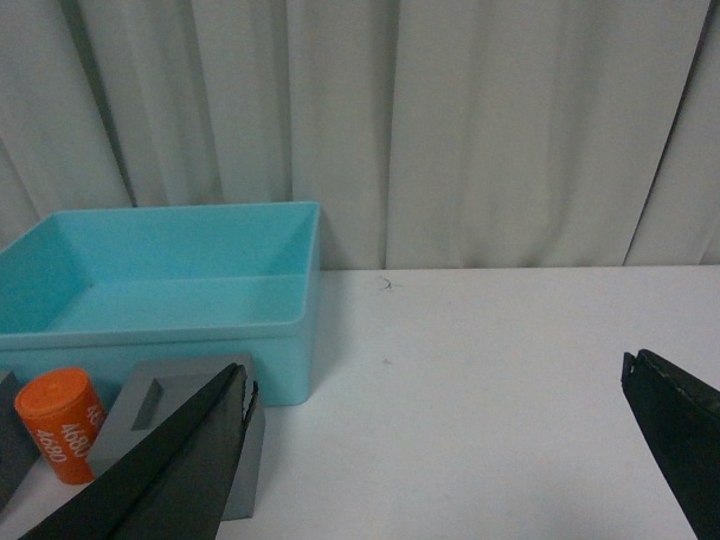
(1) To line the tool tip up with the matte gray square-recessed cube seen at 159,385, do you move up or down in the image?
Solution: Down.
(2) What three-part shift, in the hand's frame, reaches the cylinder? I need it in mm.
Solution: Left 234 millimetres, down 183 millimetres and forward 157 millimetres.
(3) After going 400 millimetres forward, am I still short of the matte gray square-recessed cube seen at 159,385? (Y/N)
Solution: N.
